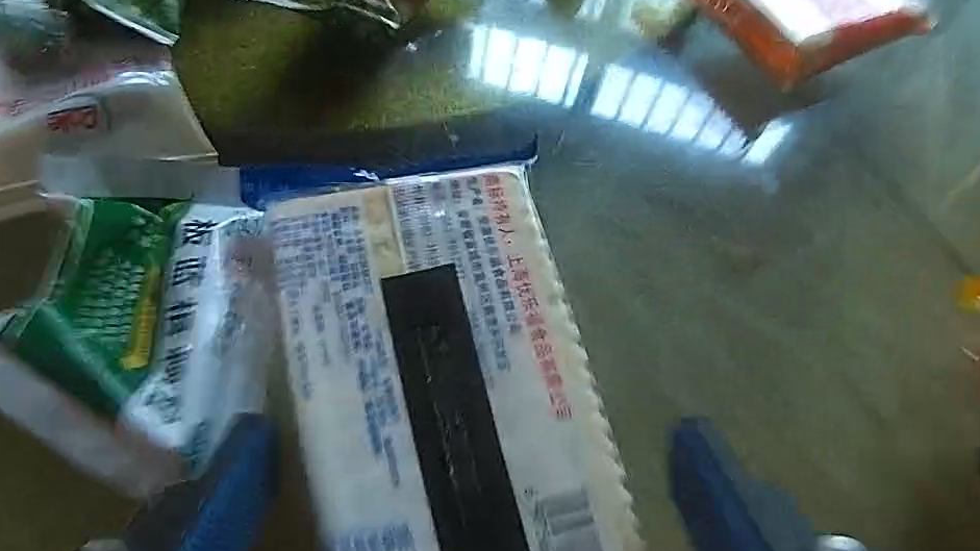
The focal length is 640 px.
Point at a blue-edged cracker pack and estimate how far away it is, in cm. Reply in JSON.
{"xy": [461, 433], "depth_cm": 10.8}
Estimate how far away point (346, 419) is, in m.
0.108
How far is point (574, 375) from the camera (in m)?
0.115
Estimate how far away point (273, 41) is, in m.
0.192
